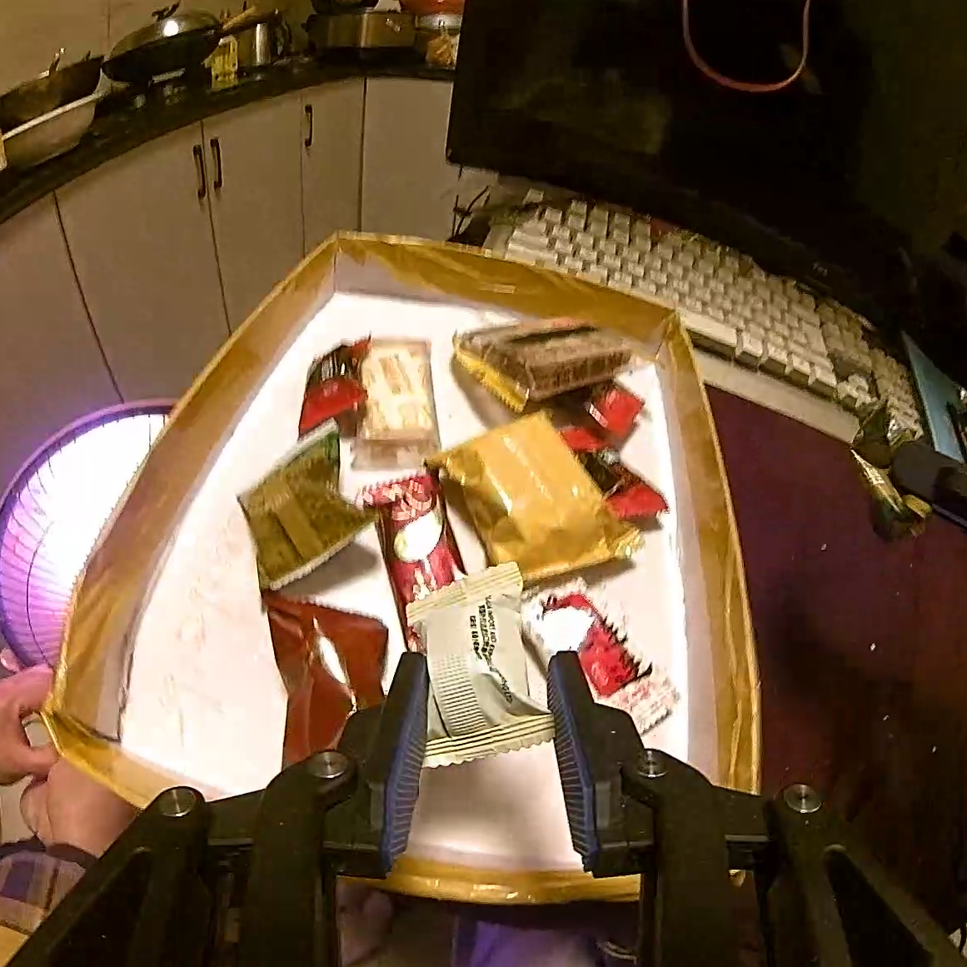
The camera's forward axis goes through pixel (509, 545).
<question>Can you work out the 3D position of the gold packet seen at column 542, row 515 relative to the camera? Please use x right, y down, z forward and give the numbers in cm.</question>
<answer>[2.0, -0.7, 19.1]</answer>
